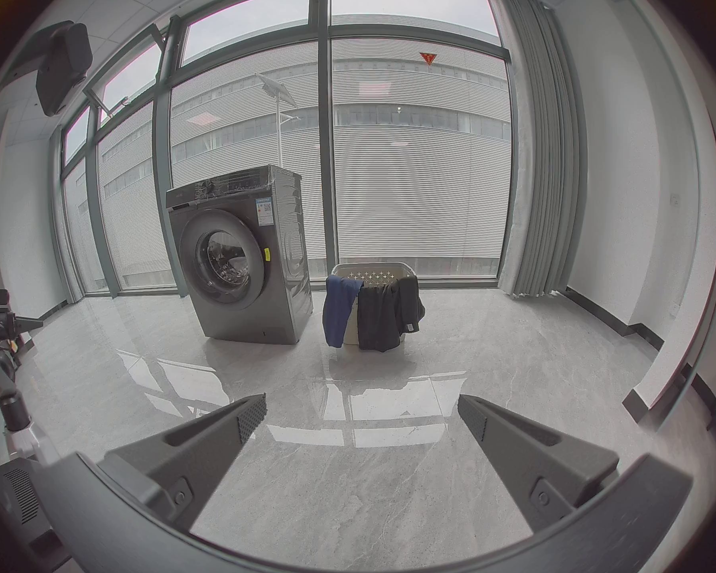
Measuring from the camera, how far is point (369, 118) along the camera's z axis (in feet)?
4.046

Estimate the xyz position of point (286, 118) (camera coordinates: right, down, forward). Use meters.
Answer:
(-0.507, -1.212, 1.203)

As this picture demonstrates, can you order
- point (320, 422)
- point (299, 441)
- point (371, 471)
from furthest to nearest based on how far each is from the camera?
point (320, 422)
point (299, 441)
point (371, 471)

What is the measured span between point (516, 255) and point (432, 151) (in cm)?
99.3

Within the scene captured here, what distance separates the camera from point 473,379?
758mm

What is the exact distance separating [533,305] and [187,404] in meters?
2.189

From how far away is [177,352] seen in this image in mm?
913

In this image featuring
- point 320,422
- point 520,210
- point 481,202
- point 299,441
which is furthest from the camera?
point 481,202

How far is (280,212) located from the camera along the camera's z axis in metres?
0.806

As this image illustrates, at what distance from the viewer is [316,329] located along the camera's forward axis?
115.1 centimetres

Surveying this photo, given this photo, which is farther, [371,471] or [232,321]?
[232,321]

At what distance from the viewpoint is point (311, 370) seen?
33.58 inches

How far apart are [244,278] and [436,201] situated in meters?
1.400

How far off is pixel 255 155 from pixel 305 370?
59.78 inches

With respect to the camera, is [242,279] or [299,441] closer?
[299,441]

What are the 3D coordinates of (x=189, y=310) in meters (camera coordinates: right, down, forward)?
(-1.351, 0.185, 1.374)

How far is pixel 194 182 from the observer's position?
0.700m

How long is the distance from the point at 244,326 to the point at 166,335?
710 mm

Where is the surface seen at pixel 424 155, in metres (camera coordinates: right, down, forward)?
(0.482, -0.958, 1.334)

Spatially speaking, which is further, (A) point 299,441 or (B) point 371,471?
(A) point 299,441

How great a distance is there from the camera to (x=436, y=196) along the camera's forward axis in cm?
144.9

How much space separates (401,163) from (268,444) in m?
1.734

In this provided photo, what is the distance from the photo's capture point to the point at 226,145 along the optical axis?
1261 mm
